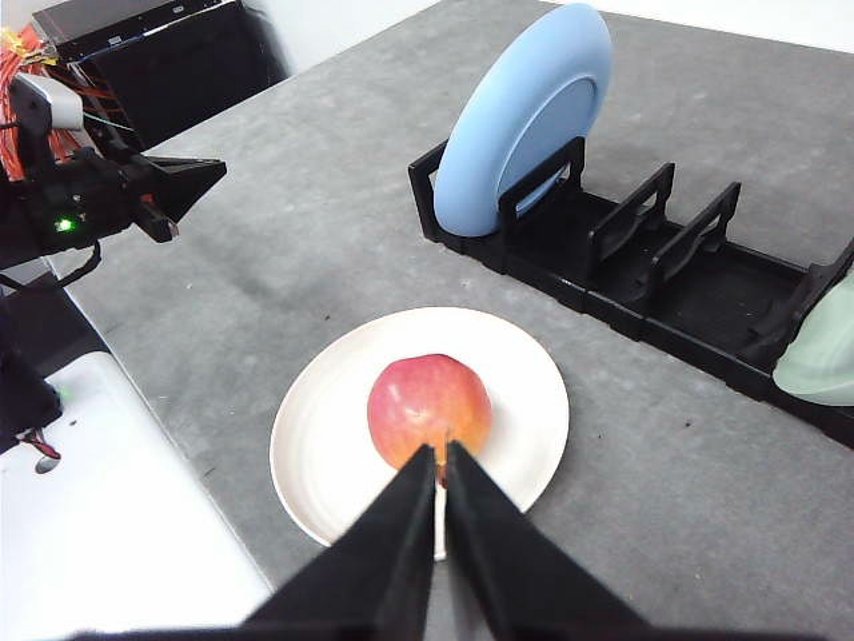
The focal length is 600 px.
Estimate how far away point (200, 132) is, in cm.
83.0
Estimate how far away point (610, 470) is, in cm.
38.0
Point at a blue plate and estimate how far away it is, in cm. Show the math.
Position in the image: (538, 99)
Endpoints: (435, 209), (606, 27)
Apparent size = √((606 - 435)² + (209 - 27)²) = 250 px
Real size ≈ 18.2 cm
Depth = focal length × real size / apparent size = 600 × 18.2 / 250 = 43.7 cm
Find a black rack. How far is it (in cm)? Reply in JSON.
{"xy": [722, 306], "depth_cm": 44.7}
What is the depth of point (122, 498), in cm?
43.1
